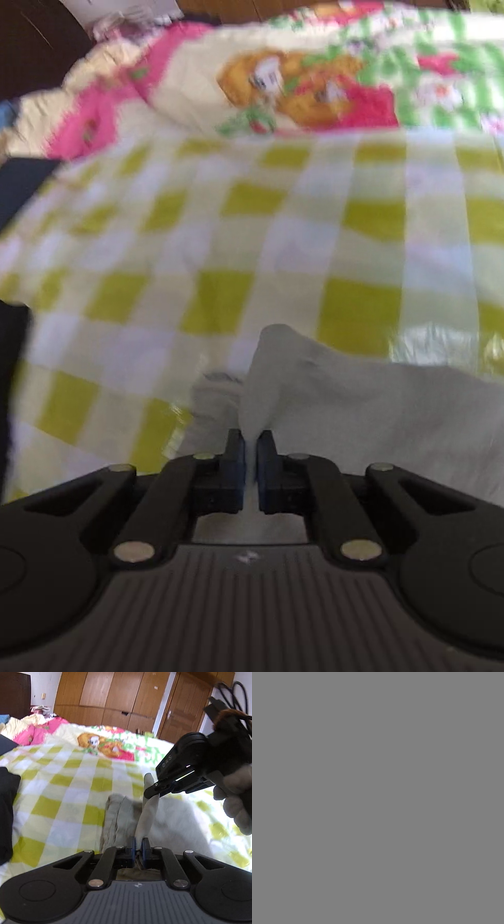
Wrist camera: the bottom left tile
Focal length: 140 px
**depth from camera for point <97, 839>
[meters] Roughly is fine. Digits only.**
0.23

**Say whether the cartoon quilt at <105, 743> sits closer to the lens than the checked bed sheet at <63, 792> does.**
No

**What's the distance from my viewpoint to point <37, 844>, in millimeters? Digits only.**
191

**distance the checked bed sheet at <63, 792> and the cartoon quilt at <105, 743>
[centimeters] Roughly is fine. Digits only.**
49

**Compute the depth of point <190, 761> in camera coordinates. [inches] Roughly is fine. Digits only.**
6

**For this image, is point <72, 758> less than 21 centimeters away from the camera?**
No

